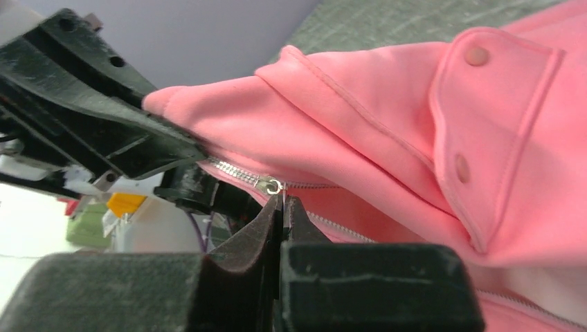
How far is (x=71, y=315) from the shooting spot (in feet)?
0.095

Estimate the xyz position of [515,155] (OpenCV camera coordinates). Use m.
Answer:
(0.156, -0.007, 0.214)

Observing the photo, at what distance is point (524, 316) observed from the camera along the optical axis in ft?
0.693

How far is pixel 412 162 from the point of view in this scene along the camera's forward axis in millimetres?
179

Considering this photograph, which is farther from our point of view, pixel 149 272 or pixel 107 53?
pixel 107 53

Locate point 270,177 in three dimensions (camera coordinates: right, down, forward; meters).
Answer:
(-0.016, 0.007, 0.169)

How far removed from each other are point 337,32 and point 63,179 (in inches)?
20.43

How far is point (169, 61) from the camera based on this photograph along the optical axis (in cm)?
60.5

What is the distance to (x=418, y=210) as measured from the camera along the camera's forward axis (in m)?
0.178

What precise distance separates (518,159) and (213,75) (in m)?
0.590

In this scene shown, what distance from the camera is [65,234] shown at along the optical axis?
2.663 meters

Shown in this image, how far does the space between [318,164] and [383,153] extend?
40mm

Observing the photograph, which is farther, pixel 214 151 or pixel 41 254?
pixel 41 254

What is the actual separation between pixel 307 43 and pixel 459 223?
482 mm

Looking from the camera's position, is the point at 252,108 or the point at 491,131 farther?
the point at 491,131

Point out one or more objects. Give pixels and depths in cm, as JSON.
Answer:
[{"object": "flap chest pocket", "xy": [498, 138], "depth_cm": 21.8}]

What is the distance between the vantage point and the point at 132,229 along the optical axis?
81.1 centimetres

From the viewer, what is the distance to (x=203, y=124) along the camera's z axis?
16.8 centimetres
